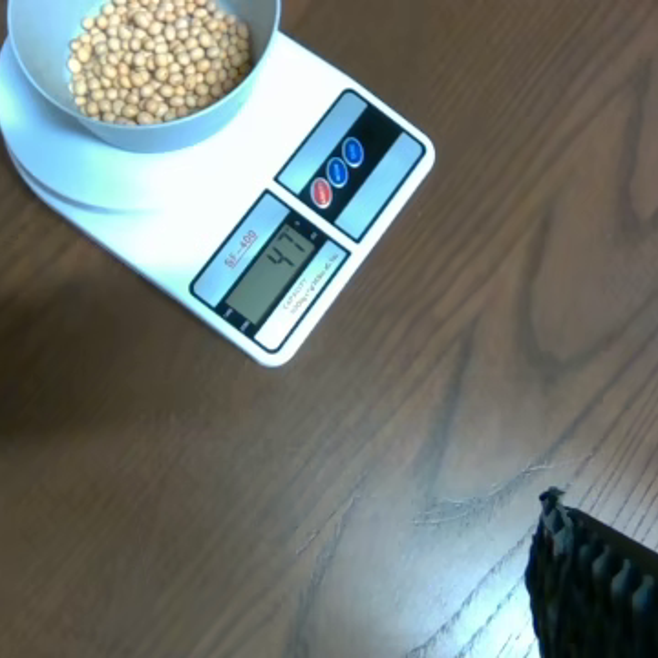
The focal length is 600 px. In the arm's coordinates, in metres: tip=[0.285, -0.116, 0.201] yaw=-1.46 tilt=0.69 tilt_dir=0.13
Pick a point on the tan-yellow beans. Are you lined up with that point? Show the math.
Tan-yellow beans: pixel (156, 53)
Going straight down, the gripper lands at: (260, 491)
Gap right in the image ≈ -0.053 m
Gap up in the image ≈ 0.206 m
Image right, in the arm's axes = (cos(yaw), sin(yaw)) = (cos(-1.46), sin(-1.46)) = (0.111, -0.994)
Image up, in the arm's axes = (-sin(yaw), cos(yaw)) = (0.994, 0.111)
Move = gap right × image right + gap up × image up = -0.053 × (0.111, -0.994) + 0.206 × (0.994, 0.111) = (0.199, 0.076) m
New position = tip + move = (0.285, -0.116) + (0.199, 0.076) = (0.484, -0.040) m
Length of the move = √(0.199² + 0.076²) = 0.213 m
Lined up (within 0.02 m)? 0.213 ≥ 0.02, so no
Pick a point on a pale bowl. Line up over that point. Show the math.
Pale bowl: pixel (33, 53)
Going straight down, the gripper lands at: (260, 491)
Gap right in the image ≈ -0.103 m
Gap up in the image ≈ 0.191 m
Image right, in the arm's axes = (cos(yaw), sin(yaw)) = (cos(-1.46), sin(-1.46)) = (0.111, -0.994)
Image up, in the arm's axes = (-sin(yaw), cos(yaw)) = (0.994, 0.111)
Move = gap right × image right + gap up × image up = -0.103 × (0.111, -0.994) + 0.191 × (0.994, 0.111) = (0.178, 0.124) m
New position = tip + move = (0.285, -0.116) + (0.178, 0.124) = (0.463, 0.008) m
Length of the move = √(0.178² + 0.124²) = 0.217 m
Already lined up (within 0.02 m)? 0.217 ≥ 0.02, so no
